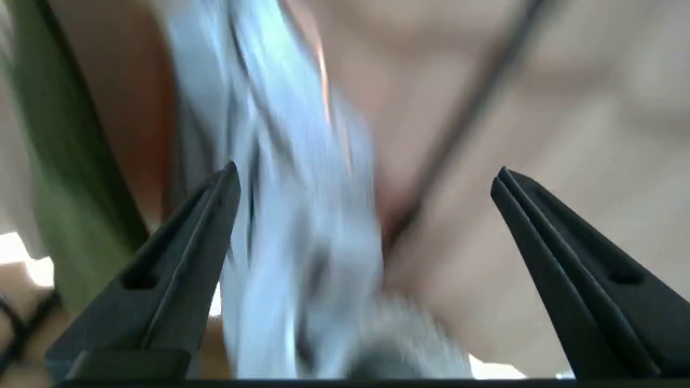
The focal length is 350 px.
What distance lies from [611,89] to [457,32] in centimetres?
26.3

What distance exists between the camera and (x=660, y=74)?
47.9 cm

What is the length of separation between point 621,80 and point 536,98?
0.375 ft

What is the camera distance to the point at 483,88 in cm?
49.8

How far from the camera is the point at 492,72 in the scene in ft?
1.569

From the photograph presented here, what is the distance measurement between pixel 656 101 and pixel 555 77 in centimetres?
17.1

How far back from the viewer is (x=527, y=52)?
45.3cm

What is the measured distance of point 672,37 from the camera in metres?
0.440

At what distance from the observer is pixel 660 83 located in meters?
0.489

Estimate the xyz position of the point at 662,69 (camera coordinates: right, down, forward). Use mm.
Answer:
(441, -171, 474)

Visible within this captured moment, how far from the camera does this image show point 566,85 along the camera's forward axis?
1.635 ft

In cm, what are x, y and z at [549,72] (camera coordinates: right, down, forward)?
(28.8, -16.9, 48.1)

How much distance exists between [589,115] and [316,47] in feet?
1.426

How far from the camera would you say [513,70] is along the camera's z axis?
47.4 centimetres

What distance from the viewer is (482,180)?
0.657 meters

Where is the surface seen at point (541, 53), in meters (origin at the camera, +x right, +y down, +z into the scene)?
(0.263, -0.185, 0.455)

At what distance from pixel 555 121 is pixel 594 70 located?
3.54 inches

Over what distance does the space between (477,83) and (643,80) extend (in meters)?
0.236
